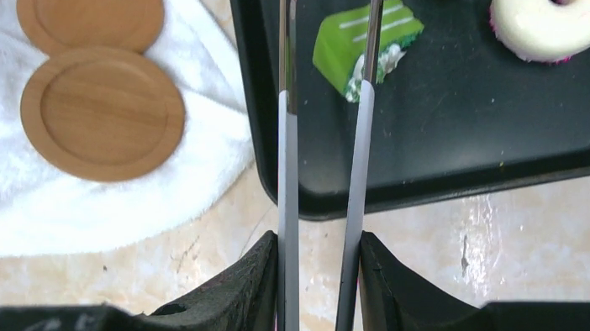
If you stood in front of the camera, facing it, which way, left or right, would you turn your head to look straight at the white towel at [49, 212]?
right
Would someone who claims the white towel at [49, 212] lies left of the image centre be mistaken?
no
